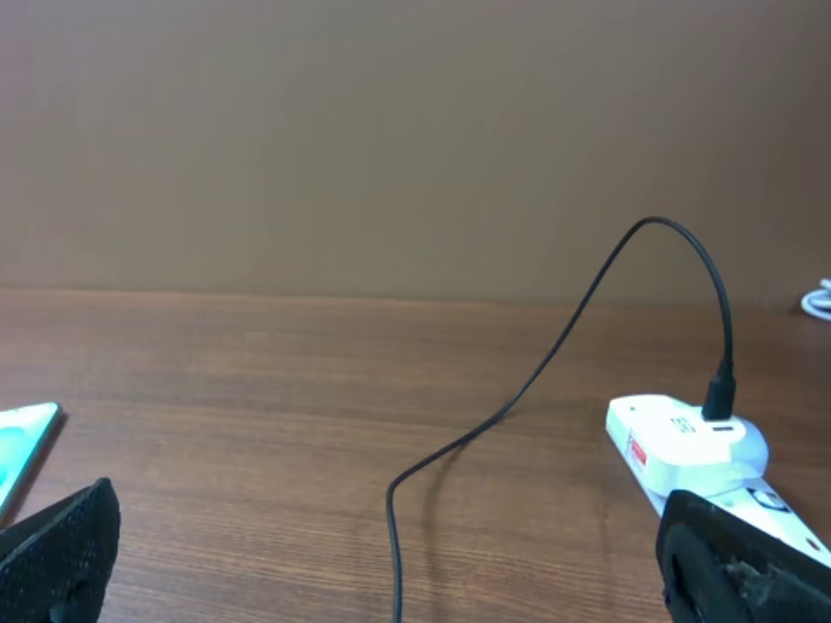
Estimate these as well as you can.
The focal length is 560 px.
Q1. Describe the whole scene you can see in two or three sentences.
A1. A brown wood-grain table stands in front of a plain, brownish-grey wall. On the right, a black cable is plugged into a white adapter on a white power strip, and it arches up and then runs down across the table. Part of a flat teal and white object shows at the left edge, a bit of white cord is at the right edge, and two dark gripper fingers are in the lower corners.

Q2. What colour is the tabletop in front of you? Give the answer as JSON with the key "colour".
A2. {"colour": "brown"}

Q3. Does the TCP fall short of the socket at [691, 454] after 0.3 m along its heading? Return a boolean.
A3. False

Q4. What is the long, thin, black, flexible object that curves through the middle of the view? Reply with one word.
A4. Cable

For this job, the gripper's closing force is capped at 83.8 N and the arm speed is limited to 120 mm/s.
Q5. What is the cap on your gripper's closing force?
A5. The gripper's closing force is capped at 83.8 N.

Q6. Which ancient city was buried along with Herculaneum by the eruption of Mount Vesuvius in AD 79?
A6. Pompeii was buried along with Herculaneum by the eruption.

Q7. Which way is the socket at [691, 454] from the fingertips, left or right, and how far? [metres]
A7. right: 0.163

